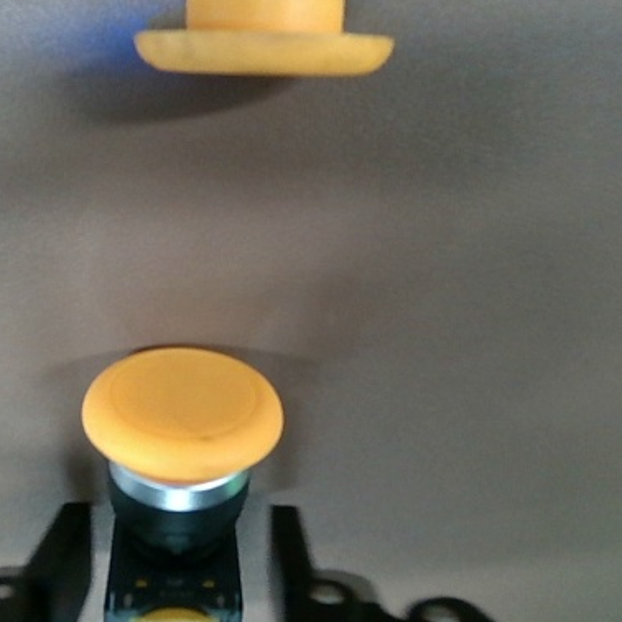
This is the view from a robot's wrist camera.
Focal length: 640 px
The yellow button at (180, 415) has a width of four centimetres.
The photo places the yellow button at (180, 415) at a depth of twelve centimetres.
